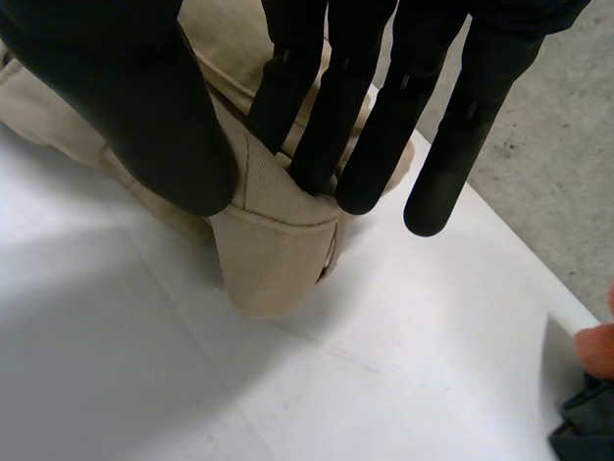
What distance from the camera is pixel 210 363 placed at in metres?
0.136

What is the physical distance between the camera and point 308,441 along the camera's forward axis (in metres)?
0.138

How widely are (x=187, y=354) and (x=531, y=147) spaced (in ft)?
1.829

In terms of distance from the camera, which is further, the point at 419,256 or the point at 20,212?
the point at 419,256

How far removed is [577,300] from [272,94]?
56.9 centimetres

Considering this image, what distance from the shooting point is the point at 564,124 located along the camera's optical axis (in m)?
0.509

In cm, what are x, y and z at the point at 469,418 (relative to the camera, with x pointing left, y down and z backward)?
(-8.5, 9.9, -20.3)

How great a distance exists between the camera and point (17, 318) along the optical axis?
112mm

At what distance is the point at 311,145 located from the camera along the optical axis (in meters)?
0.138

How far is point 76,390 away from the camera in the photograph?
0.108 meters

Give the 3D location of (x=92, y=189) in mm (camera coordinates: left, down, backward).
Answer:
(88, -17, -157)

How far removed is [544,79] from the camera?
511 millimetres

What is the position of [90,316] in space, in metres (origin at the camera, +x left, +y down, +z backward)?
(0.070, 0.028, -0.123)

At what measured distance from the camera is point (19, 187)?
13.8cm

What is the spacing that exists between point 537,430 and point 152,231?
0.249 m

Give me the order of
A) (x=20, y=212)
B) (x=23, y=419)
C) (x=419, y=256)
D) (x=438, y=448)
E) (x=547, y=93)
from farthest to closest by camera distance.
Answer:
(x=547, y=93) > (x=419, y=256) > (x=438, y=448) > (x=20, y=212) > (x=23, y=419)

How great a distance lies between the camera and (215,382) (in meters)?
0.132

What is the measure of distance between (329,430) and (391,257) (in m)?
0.136

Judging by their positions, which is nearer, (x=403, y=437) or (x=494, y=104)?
(x=494, y=104)

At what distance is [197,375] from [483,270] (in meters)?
0.300

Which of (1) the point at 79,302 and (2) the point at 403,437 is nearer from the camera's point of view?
(1) the point at 79,302

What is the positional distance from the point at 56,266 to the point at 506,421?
24.0 cm

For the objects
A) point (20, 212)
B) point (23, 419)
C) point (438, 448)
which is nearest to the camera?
point (23, 419)
